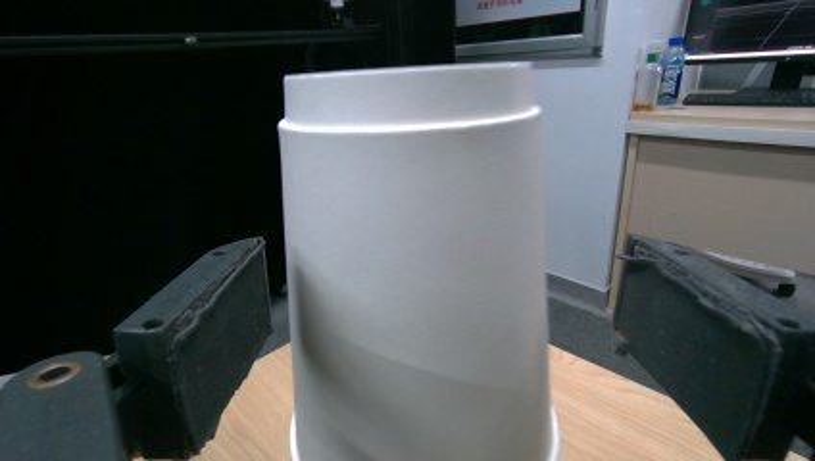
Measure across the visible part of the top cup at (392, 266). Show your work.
Real span: about 6.0 cm
Opposite edges: (286, 270), (543, 261)
Span in the image = sqrt((543 - 286)^2 + (270 - 261)^2) = 257 px
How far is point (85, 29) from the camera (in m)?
0.91
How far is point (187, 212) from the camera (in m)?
1.17
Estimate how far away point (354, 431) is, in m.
0.10
